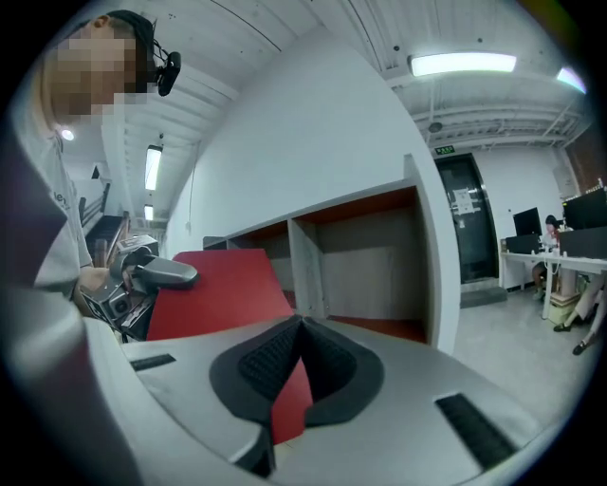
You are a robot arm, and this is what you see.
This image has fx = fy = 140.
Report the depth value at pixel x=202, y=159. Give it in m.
Approximately 1.248 meters

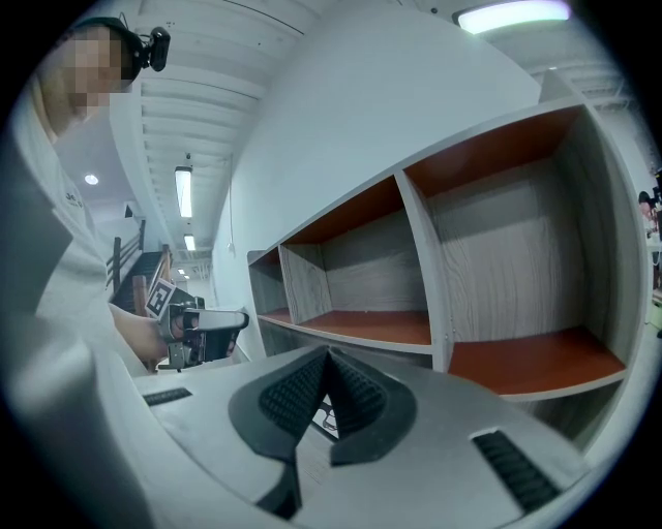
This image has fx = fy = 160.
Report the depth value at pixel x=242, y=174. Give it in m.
Approximately 1.108 meters

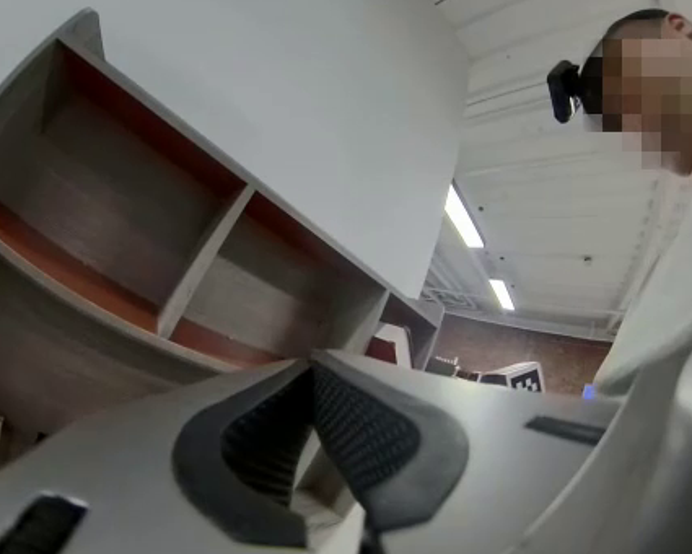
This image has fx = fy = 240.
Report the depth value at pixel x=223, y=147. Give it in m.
Approximately 0.341 meters

